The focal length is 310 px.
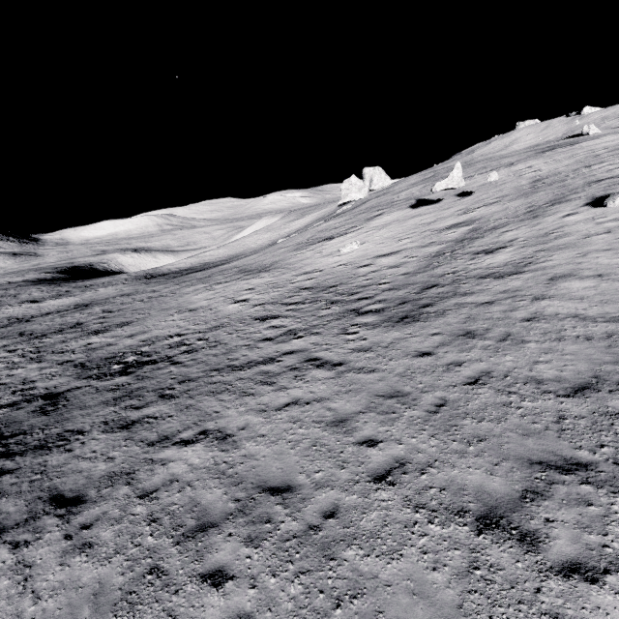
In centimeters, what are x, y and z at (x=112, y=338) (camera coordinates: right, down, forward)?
(-1438, 215, 2261)

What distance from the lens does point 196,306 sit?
86.4 feet

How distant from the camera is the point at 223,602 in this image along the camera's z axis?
519 centimetres

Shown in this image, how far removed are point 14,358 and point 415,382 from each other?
28699 millimetres

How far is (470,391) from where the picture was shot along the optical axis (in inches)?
338

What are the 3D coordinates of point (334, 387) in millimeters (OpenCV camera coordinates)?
(827, 2612, 10383)

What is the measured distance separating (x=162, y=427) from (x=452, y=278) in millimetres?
14825

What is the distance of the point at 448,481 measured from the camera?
629 centimetres

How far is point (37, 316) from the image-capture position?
43.4 metres

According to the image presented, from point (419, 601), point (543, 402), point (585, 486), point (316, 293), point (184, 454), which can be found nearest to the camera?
point (419, 601)

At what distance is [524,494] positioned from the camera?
5.69 metres

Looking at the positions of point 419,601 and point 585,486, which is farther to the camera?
point 585,486

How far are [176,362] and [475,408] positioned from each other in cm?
1346

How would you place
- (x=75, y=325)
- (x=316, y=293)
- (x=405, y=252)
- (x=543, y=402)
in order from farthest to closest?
(x=75, y=325), (x=405, y=252), (x=316, y=293), (x=543, y=402)

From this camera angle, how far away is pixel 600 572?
175 inches

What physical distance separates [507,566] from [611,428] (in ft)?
13.0

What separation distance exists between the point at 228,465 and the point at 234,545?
2.22 m

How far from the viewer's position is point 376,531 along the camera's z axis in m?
5.71

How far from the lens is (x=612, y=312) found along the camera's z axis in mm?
10031

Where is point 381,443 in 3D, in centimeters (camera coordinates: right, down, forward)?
(178, 331, 764)

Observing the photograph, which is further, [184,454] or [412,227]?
[412,227]

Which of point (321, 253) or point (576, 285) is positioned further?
point (321, 253)

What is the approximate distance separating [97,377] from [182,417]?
8.44 metres
